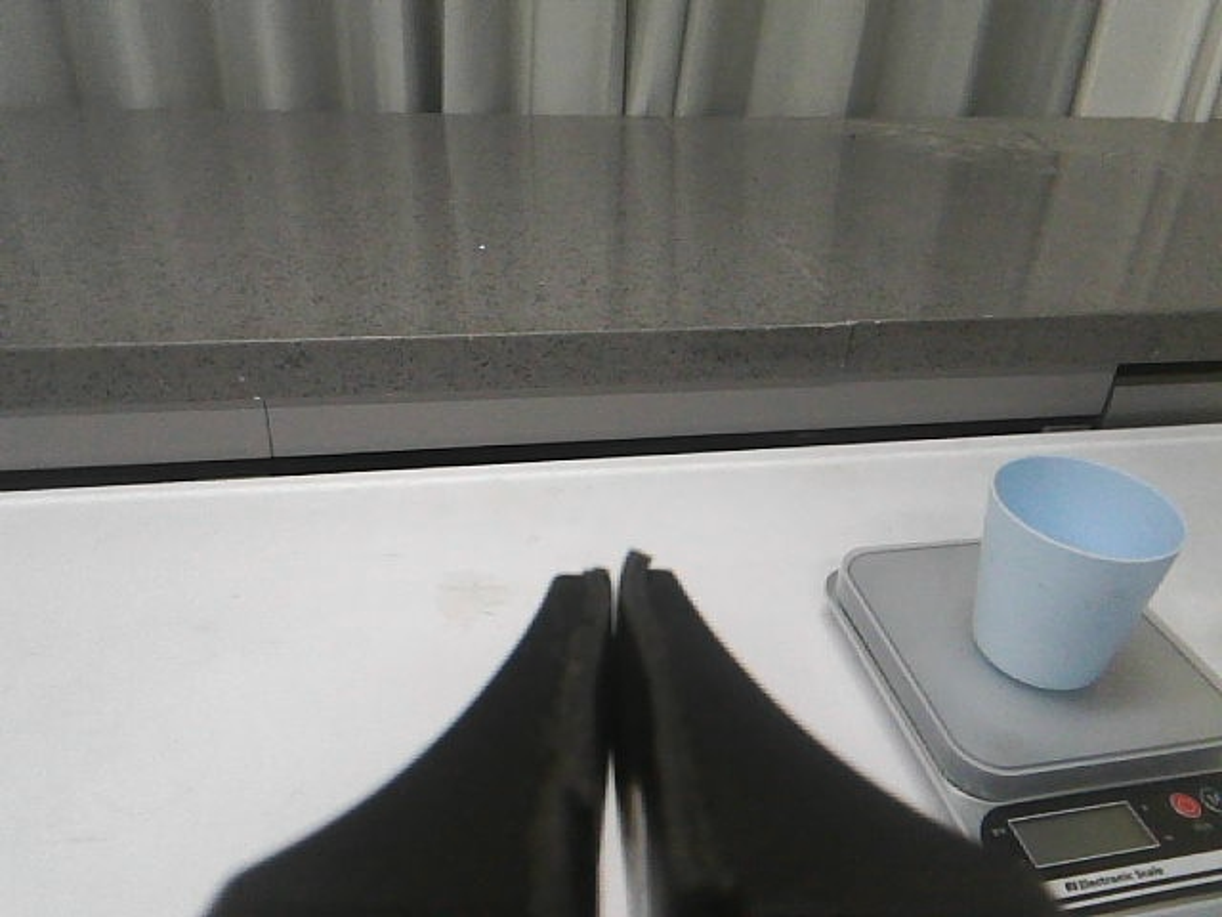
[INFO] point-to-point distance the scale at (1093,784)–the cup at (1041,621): 0.07 meters.
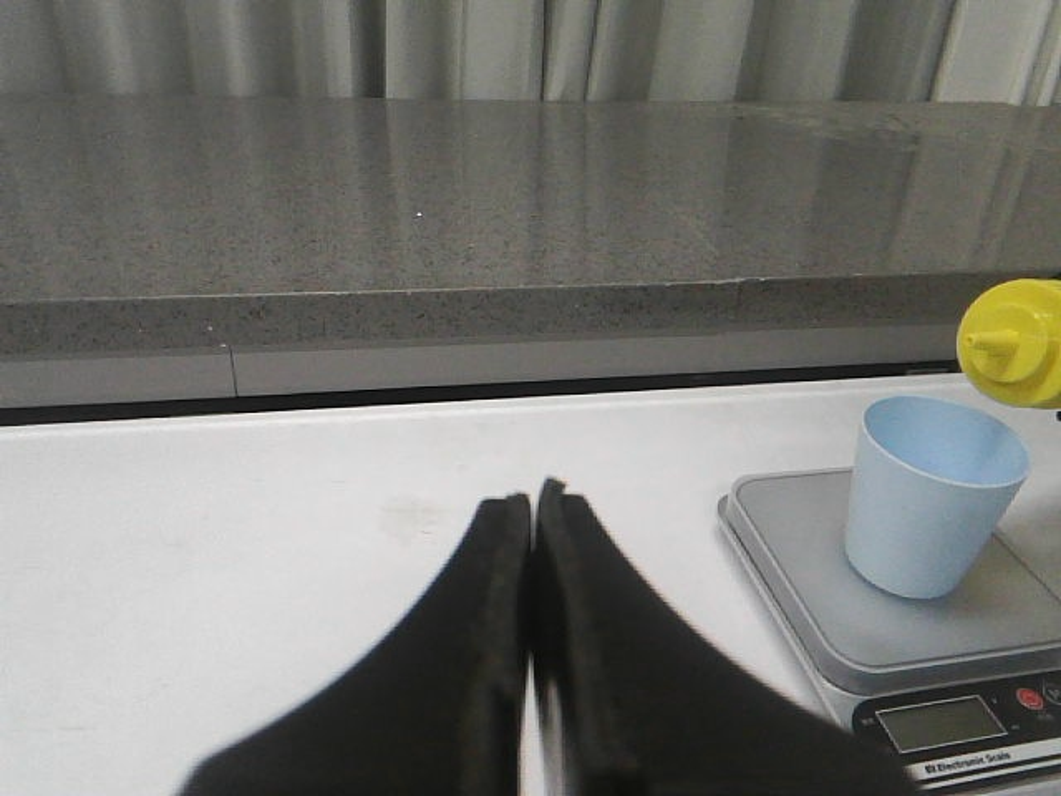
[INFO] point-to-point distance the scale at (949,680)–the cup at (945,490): 0.09 meters.
